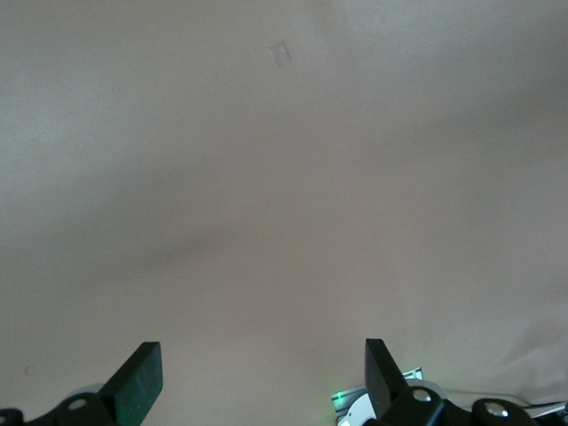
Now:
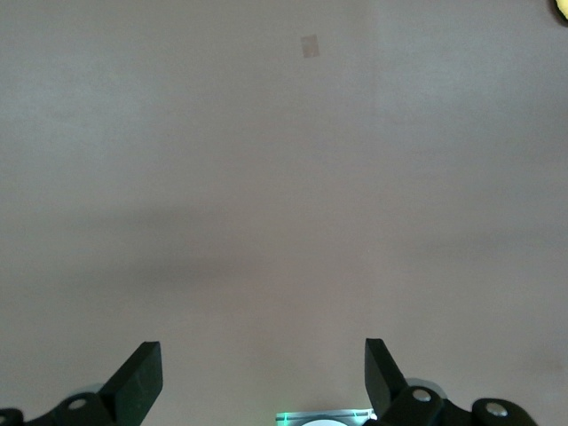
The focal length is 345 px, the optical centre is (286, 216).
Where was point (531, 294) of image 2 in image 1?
[539, 234]
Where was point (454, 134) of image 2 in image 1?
[444, 105]
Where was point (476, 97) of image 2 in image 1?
[459, 62]
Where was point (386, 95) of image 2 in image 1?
[369, 83]
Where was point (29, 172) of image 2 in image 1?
[34, 250]
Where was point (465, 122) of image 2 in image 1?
[453, 91]
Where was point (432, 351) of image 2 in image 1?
[458, 305]
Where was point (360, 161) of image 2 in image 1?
[357, 155]
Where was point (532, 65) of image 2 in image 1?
[511, 14]
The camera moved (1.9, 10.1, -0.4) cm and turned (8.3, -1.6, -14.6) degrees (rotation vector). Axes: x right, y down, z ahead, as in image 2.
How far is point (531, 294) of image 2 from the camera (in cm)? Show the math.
Same point in image 1: (539, 234)
Lens distortion: small
Corrected for the turn = (539, 234) rotated by (-8.3, 1.6, 14.6) degrees = (543, 354)
Parallax in y = 354 - 294 = 60 px
Pixels from centre = 354 - 216 = 138 px
Depth = (focal length * move down - pixels from centre * move ahead) / parallax = (345 * 10.1 - 138 * (-0.4)) / 60 = (3484.5 - (-55.2)) / 60 = 3539.7 / 60 = 59.0 cm
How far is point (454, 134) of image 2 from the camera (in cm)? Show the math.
Same point in image 1: (444, 105)
Lens distortion: small
Corrected for the turn = (444, 105) rotated by (-8.3, 1.6, 14.6) degrees = (468, 200)
Parallax in y = 200 - 134 = 66 px
Pixels from centre = 200 - 216 = -16 px
Depth = (focal length * move down - pixels from centre * move ahead) / parallax = (345 * 10.1 - (-16) * (-0.4)) / 66 = (3484.5 - 6.4) / 66 = 3478.1 / 66 = 52.7 cm
